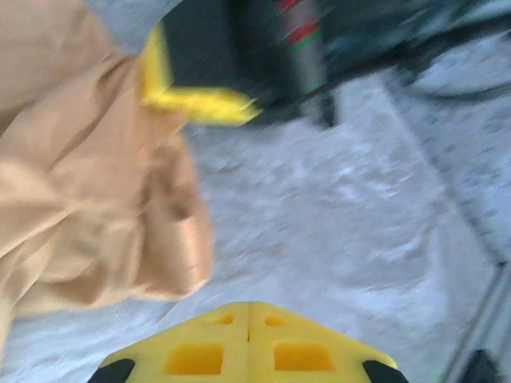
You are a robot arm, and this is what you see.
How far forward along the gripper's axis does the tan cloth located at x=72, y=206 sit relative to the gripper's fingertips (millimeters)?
about 73 mm
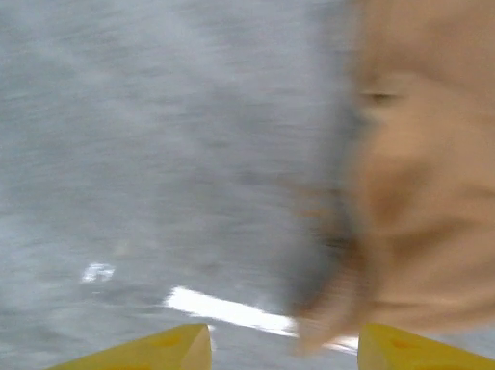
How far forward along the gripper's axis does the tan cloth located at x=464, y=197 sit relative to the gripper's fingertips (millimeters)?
about 60 mm
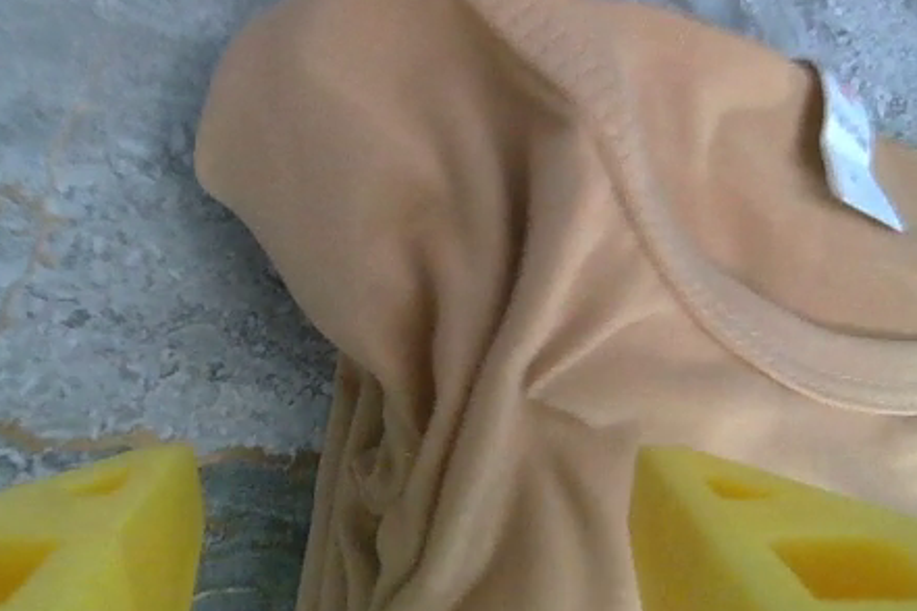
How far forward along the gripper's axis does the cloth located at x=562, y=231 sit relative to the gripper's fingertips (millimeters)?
about 29 mm
